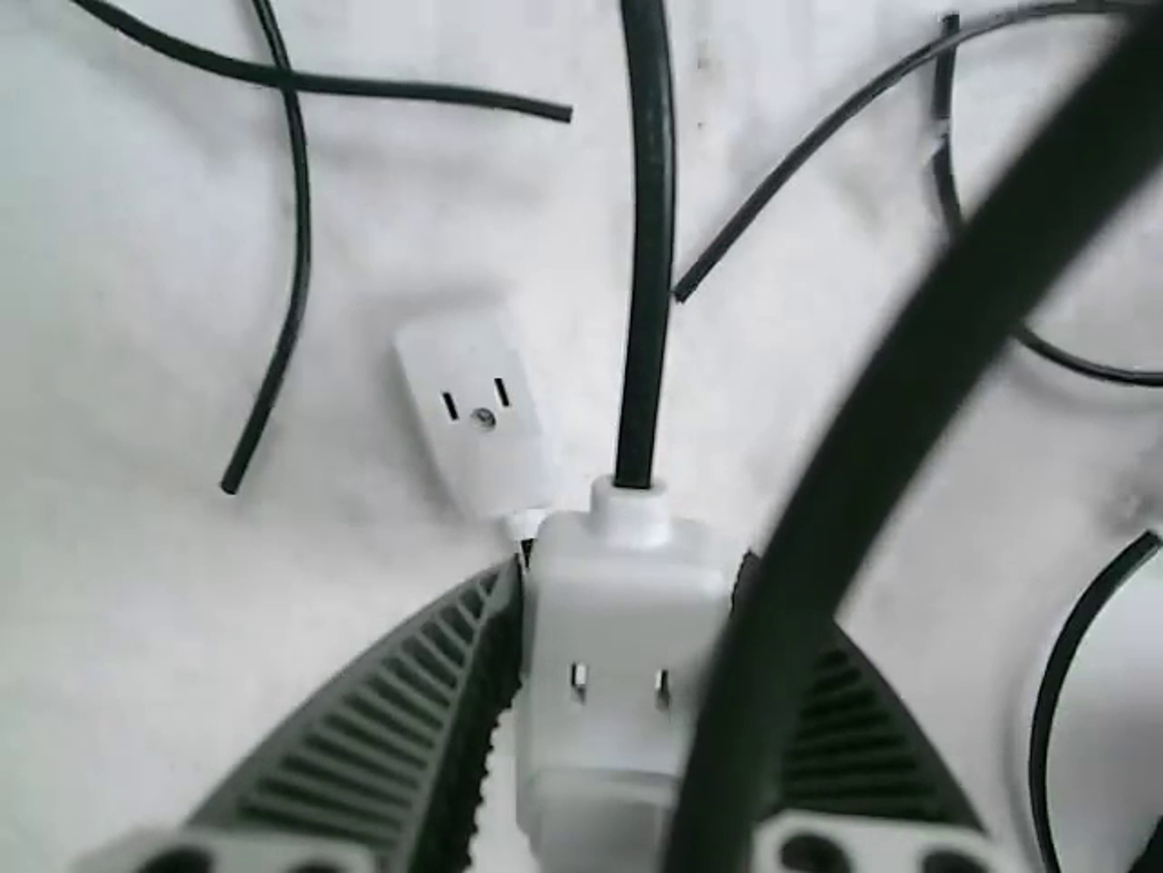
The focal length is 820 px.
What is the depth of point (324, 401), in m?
0.210
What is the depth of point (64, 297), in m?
0.207
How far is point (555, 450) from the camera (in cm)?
21.1
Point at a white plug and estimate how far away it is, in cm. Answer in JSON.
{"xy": [462, 364], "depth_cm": 20.6}
